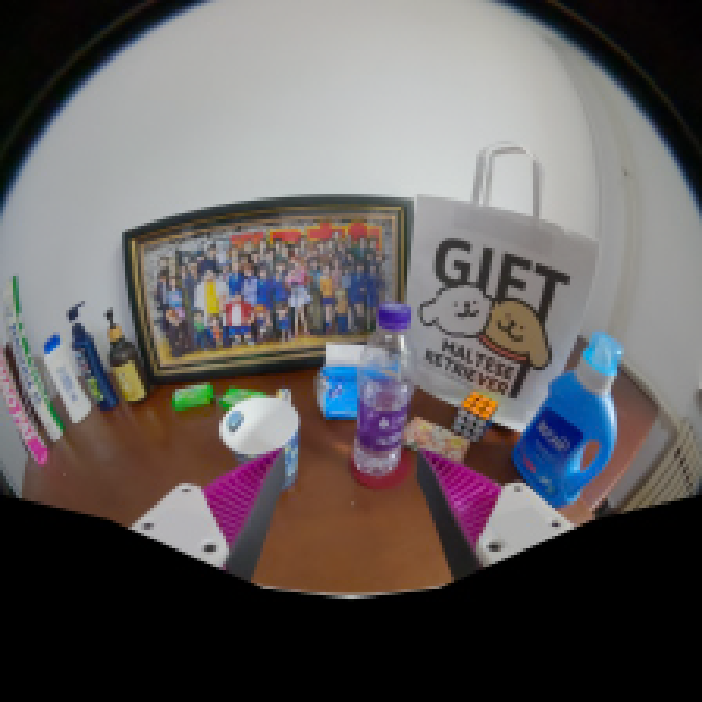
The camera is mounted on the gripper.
Query: Find the purple label and give the pixel.
Result: (380, 408)
Query: Find a white cup and give the pixel.
Result: (261, 430)
Query: What distance is point (333, 518) from the camera at (cm)? A rough figure will do. Number only.
Result: 29
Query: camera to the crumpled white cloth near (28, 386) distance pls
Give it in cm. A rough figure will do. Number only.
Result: crumpled white cloth not found
Query: Is it point (371, 233) or the brown wooden table near (346, 528) that's closer to the camera?
Result: brown wooden table near (346, 528)
Query: Is a blue detergent bottle in the frame?
Result: yes
Query: Estimate depth: point (145, 368). Give it in cm. A rough figure will do. Number only.
Result: 46
